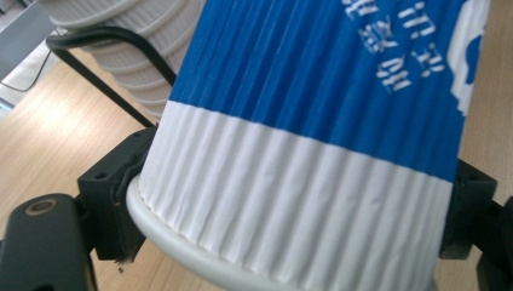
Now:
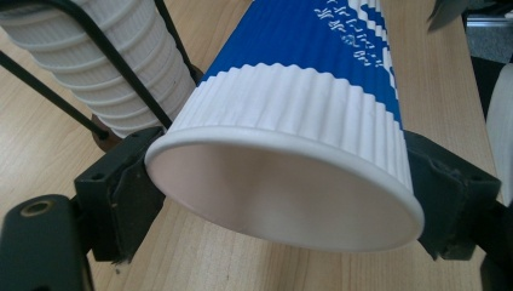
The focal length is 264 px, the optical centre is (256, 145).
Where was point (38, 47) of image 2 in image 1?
[115, 70]
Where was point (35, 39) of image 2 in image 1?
[112, 64]
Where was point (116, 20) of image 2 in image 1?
[177, 46]
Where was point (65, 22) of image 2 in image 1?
[134, 51]
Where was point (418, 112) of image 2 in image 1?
[501, 149]
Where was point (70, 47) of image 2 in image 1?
[138, 71]
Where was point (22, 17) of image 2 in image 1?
[103, 48]
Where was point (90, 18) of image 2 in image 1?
[153, 48]
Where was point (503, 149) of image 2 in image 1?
out of view
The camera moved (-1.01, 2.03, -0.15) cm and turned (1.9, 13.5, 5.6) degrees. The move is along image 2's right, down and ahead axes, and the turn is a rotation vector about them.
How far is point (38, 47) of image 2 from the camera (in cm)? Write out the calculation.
In image 1: (115, 70)
Lens distortion: small
Without the rotation = (115, 70) rotated by (-1.9, -13.5, -5.6) degrees = (15, 87)
Disparity in y = 87 - 47 = 40 px
Pixels from centre = 87 - 145 = -58 px
Depth = (focal length * move down - pixels from centre * move ahead) / disparity = (264 * 2.03 - (-58) * (-0.15)) / 40 = (535.92 - 8.7) / 40 = 527.22 / 40 = 13.2 cm
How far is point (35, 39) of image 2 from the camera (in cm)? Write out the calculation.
In image 1: (112, 64)
Lens distortion: small
Without the rotation = (112, 64) rotated by (-1.9, -13.5, -5.6) degrees = (11, 80)
Disparity in y = 80 - 39 = 41 px
Pixels from centre = 80 - 145 = -65 px
Depth = (focal length * move down - pixels from centre * move ahead) / disparity = (264 * 2.03 - (-65) * (-0.15)) / 41 = (535.92 - 9.75) / 41 = 526.17 / 41 = 12.8 cm
